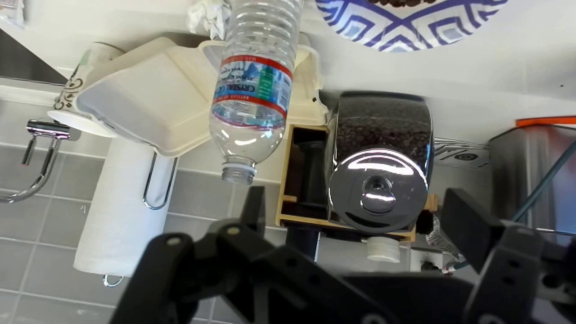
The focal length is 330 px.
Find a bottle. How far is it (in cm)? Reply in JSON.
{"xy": [256, 90], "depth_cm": 25.4}
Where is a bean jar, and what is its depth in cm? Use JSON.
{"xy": [383, 121], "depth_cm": 44.0}
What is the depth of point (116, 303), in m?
0.683
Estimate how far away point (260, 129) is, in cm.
25.6
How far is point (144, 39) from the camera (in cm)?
43.6
